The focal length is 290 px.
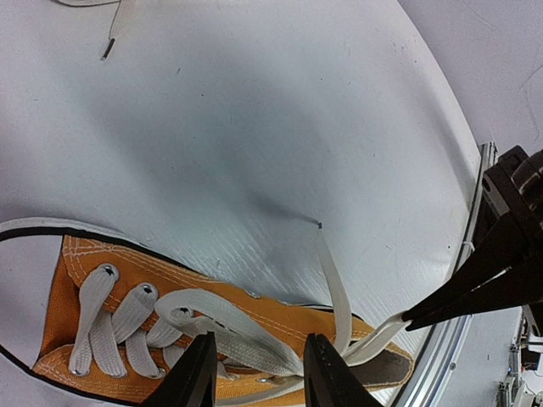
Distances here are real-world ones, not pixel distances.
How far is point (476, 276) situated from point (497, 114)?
0.54m

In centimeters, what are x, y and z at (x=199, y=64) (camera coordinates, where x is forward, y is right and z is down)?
(18.7, -4.6, -9.6)

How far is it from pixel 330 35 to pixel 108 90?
0.770 feet

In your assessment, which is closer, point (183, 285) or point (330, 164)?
point (183, 285)

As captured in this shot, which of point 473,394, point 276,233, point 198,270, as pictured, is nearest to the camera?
point 198,270

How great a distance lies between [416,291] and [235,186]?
23.9 cm

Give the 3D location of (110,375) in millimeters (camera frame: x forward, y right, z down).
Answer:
(96, -66, 76)

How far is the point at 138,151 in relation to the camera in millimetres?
158

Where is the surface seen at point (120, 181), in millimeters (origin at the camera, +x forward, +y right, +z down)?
(149, -81, -9)

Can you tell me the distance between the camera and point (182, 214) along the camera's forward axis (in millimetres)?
166

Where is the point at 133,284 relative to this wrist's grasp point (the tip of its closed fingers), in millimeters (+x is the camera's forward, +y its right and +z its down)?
(11, -53, -17)

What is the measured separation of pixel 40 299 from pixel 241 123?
0.532ft

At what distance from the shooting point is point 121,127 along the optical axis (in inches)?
6.07

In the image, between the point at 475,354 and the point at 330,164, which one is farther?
the point at 475,354

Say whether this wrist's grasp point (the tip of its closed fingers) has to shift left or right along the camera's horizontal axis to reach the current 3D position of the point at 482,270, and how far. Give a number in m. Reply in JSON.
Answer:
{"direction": "right", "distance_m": 0.103}

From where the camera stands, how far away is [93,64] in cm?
14.8

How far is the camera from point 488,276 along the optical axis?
10.4 centimetres

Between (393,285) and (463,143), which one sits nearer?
(393,285)

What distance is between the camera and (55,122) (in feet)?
0.43

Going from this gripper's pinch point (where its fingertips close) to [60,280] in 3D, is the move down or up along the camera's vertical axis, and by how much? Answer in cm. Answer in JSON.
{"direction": "up", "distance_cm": 2.0}

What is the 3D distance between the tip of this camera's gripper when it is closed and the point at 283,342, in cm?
2.8

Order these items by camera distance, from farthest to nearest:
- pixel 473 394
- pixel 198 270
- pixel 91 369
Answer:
pixel 473 394 → pixel 198 270 → pixel 91 369

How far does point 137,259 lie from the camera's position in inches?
4.48

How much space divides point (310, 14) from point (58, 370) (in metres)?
0.35

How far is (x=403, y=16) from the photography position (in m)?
0.41

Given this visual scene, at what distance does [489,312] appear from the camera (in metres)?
0.41

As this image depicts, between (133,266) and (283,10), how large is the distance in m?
0.26
